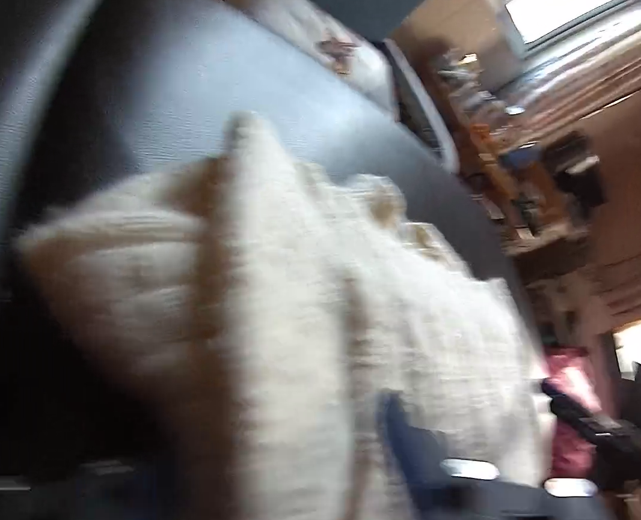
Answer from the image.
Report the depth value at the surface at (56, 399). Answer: roughly 0.084 meters
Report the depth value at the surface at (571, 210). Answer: roughly 2.016 meters
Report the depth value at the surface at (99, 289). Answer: roughly 0.091 meters
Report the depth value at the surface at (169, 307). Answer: roughly 0.096 meters
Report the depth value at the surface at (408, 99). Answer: roughly 0.823 meters
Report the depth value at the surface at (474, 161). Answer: roughly 1.116 meters
